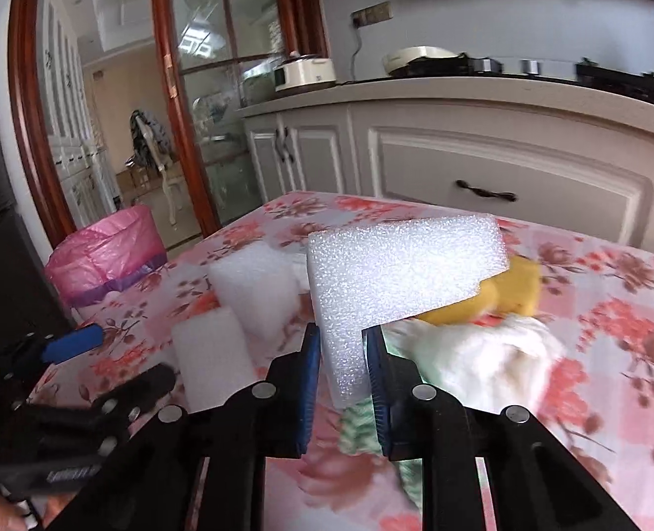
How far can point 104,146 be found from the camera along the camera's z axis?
3.838 metres

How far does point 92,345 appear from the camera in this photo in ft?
0.593

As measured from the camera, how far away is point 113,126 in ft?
13.010

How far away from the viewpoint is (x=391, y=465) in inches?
5.96

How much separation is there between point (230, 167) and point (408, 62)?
3.547 feet

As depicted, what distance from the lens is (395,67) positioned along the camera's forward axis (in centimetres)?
79.5

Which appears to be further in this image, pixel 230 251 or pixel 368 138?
pixel 368 138

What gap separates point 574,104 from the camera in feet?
0.871

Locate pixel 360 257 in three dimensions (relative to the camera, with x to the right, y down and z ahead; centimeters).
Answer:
(1.3, -0.3, 11.9)

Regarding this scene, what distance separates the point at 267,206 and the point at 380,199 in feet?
0.701

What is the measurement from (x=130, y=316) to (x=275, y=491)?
0.299m

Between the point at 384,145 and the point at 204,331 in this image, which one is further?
the point at 384,145

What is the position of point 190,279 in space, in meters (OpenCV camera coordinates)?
(-0.184, 0.019, 0.381)

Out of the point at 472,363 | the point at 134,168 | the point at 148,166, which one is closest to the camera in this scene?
the point at 472,363

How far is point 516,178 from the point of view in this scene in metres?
0.429

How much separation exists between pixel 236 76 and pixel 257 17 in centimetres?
37.8

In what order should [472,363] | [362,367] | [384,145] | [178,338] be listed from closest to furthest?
[362,367], [472,363], [178,338], [384,145]

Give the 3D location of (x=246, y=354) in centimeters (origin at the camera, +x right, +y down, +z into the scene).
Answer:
(-5.4, 6.0, 19.4)

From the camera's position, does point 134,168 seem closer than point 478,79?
No

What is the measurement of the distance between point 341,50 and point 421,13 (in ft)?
1.754

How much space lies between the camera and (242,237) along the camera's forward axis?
46.4cm

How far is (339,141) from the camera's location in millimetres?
778

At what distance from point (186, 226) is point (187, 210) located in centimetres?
49.7
